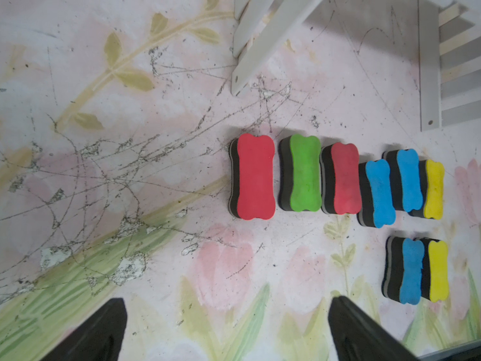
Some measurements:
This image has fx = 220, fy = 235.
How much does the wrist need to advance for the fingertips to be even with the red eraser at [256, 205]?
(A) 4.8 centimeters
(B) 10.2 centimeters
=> (B) 10.2 centimeters
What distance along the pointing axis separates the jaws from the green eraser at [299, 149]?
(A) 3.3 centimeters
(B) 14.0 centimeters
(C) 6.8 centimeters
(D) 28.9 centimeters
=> (B) 14.0 centimeters
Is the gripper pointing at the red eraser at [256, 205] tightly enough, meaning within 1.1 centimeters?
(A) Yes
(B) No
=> (B) No
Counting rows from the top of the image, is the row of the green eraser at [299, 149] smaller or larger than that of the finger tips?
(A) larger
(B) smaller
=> (B) smaller
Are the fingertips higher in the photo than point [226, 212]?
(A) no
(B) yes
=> (A) no
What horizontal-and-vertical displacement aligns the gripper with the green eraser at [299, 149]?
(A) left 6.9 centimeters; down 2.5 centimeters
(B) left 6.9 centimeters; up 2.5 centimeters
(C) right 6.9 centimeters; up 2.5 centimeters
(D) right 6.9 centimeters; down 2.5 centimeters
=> (C) right 6.9 centimeters; up 2.5 centimeters
